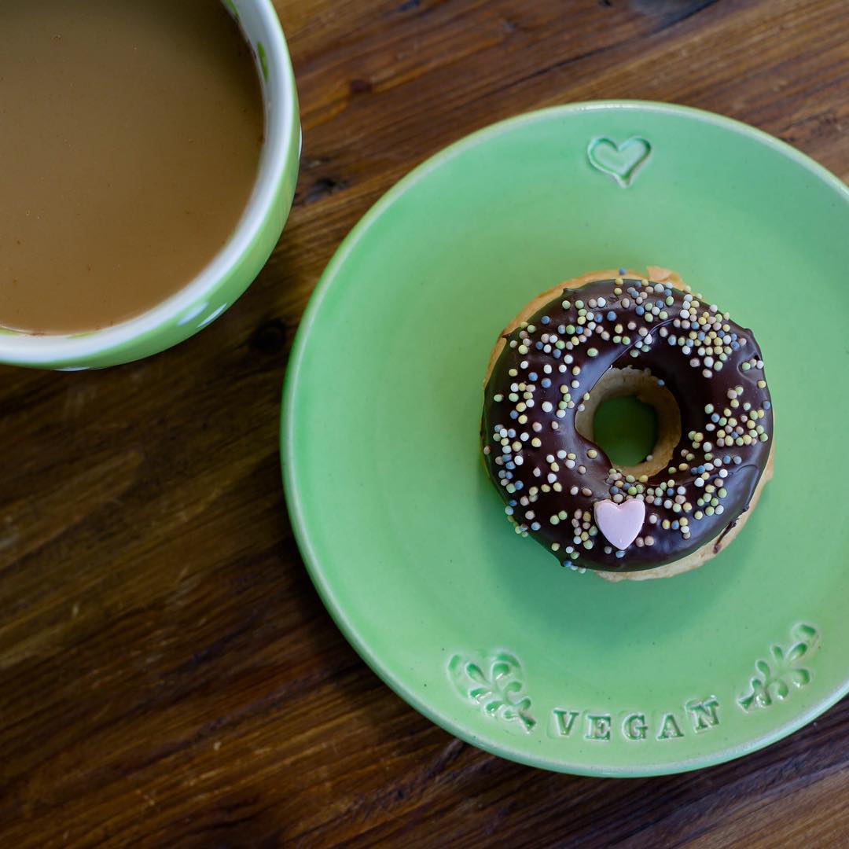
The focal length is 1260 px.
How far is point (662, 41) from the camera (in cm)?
36.5
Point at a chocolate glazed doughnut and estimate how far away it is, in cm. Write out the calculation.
Pixel: (661, 374)
Edge pixels: (582, 277), (671, 573)
Size in pixels = sqrt((671 - 582)**2 + (573 - 277)**2) = 309 px
True size ~ 8.1 cm
Distance = focal length * true size / size in pixels = 1260 * 8.1 / 309 = 33.0 cm
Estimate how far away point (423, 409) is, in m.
0.354
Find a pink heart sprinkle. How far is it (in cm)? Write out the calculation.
Pixel: (619, 520)
Edge pixels: (593, 510), (641, 527)
Size in pixels = sqrt((641 - 593)**2 + (527 - 510)**2) = 51 px
True size ~ 1.3 cm
Distance = focal length * true size / size in pixels = 1260 * 1.3 / 51 = 32.1 cm
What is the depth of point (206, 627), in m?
0.361
